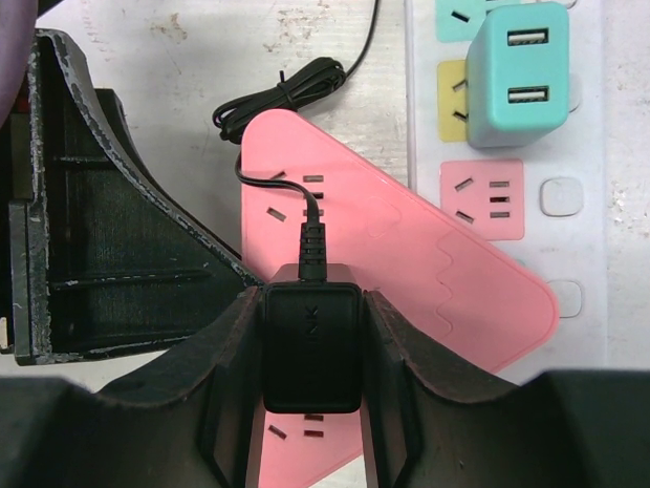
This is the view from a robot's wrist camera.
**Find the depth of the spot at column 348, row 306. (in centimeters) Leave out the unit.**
12.8

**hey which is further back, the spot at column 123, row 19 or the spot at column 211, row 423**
spot at column 123, row 19

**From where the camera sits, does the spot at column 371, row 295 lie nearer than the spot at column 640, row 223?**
Yes.

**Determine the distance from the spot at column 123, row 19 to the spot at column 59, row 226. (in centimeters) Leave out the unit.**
16.0

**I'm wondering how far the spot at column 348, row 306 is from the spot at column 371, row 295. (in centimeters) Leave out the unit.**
0.9

